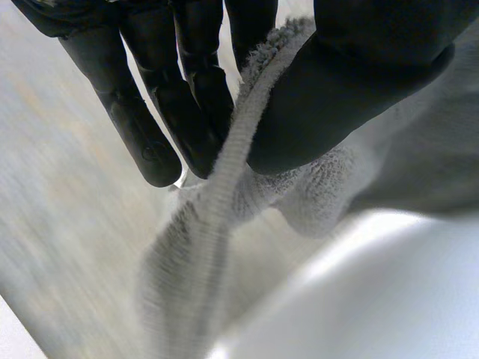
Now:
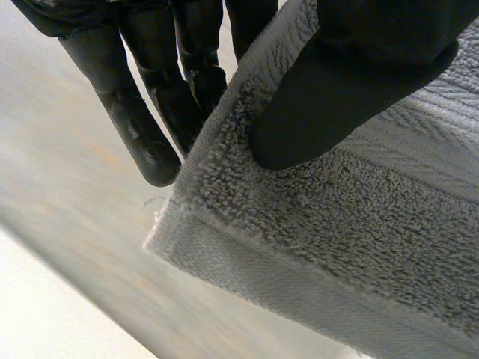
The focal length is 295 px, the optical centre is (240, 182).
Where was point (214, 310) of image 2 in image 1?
[86, 274]
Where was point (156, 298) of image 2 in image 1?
[28, 248]
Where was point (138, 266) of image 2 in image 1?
[21, 212]
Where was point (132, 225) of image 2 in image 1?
[28, 170]
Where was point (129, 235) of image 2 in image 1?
[22, 179]
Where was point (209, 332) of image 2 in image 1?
[73, 294]
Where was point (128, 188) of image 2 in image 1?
[37, 133]
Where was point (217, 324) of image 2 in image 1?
[84, 288]
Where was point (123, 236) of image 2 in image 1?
[15, 178]
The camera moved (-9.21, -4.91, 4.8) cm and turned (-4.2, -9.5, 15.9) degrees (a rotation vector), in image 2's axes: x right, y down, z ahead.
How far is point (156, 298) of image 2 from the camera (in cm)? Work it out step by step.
Same point in image 1: (28, 248)
Lens distortion: small
Without the rotation = (28, 248) rotated by (4.2, 9.5, -15.9) degrees = (117, 264)
Shift in x = 117 - 156 = -39 px
Pixels from centre = 117 - 240 = -123 px
Depth = (focal length * move right - pixels from centre * move ahead) / shift = (295 * (-9.21) - (-123) * 4.8) / (-39) = (-2716.95 - (-590.4)) / (-39) = -2126.55 / (-39) = 54.5 cm
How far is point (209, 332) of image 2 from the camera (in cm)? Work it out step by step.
Same point in image 1: (73, 294)
Lens distortion: small
Without the rotation = (73, 294) rotated by (4.2, 9.5, -15.9) degrees = (165, 295)
Shift in x = 165 - 209 = -44 px
Pixels from centre = 165 - 240 = -75 px
Depth = (focal length * move right - pixels from centre * move ahead) / shift = (295 * (-9.21) - (-75) * 4.8) / (-44) = (-2716.95 - (-360)) / (-44) = -2356.95 / (-44) = 53.6 cm
